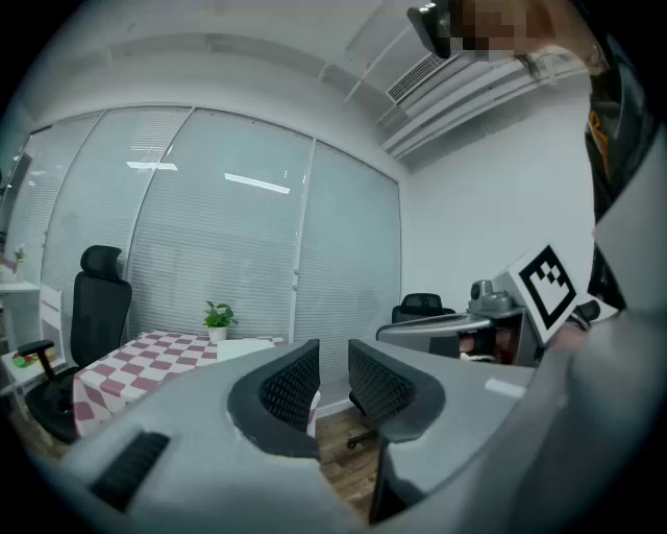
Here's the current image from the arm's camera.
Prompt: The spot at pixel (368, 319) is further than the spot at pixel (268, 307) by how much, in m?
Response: Approximately 0.370 m

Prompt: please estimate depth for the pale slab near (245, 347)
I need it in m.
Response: Approximately 0.552 m

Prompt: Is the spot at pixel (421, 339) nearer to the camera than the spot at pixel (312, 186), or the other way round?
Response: The spot at pixel (421, 339)

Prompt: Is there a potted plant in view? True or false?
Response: True

